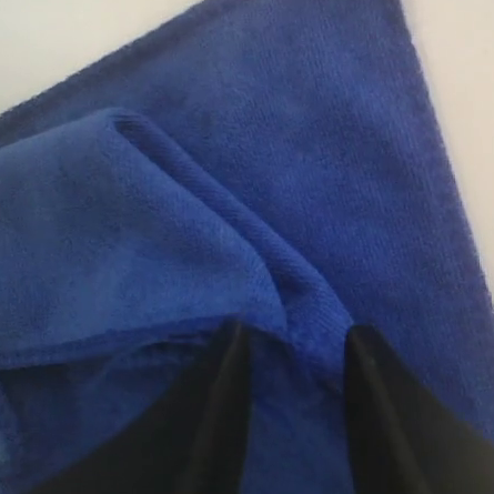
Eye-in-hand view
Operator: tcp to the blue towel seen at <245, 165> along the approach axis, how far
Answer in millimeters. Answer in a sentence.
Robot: The forward distance from the fingertips along the approach axis to the blue towel seen at <245, 165> is 45 mm.
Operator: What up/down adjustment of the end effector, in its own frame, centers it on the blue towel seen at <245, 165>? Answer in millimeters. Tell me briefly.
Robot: The gripper should go 33 mm up.
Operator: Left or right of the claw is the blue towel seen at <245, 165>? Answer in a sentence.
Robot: Horizontally, the blue towel seen at <245, 165> is offset from the gripper to the left.
